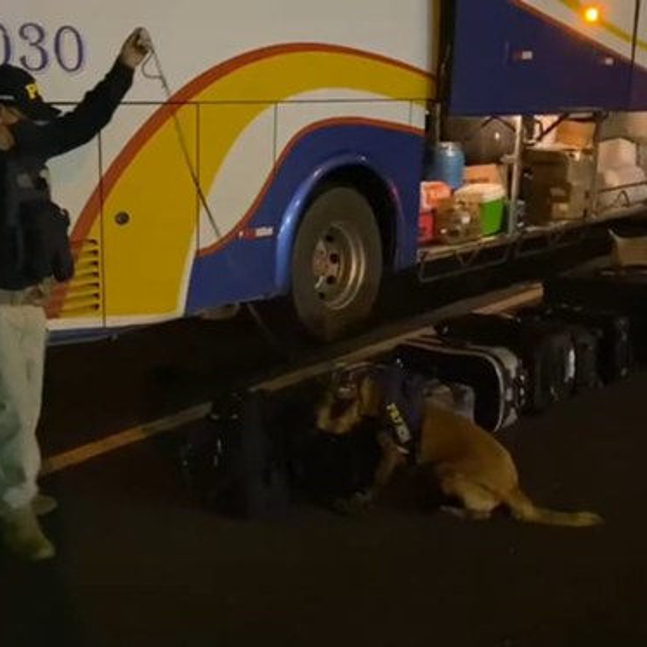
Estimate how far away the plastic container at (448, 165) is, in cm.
875.8
